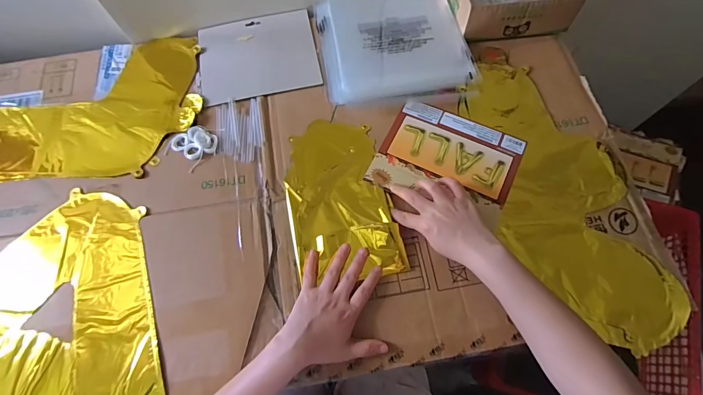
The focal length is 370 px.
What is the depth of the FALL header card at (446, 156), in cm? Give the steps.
Opposite edges: (385, 137), (511, 187)
Actual size ~ 19.9 cm
Size in pixels = sqrt((511 - 385)**2 + (187 - 137)**2) = 136 px
Depth = focal length * actual size / size in pixels = 370 * 19.9 / 136 = 54.1 cm
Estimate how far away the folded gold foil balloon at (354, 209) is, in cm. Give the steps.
Opposite edges: (320, 120), (320, 277)
Actual size ~ 22.6 cm
Size in pixels = 277 - 120 = 157 px
Depth = focal length * actual size / size in pixels = 370 * 22.6 / 157 = 53.3 cm
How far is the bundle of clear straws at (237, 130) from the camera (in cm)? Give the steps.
Opposite edges: (249, 99), (249, 162)
Actual size ~ 9.6 cm
Size in pixels = 162 - 99 = 63 px
Depth = focal length * actual size / size in pixels = 370 * 9.6 / 63 = 56.4 cm
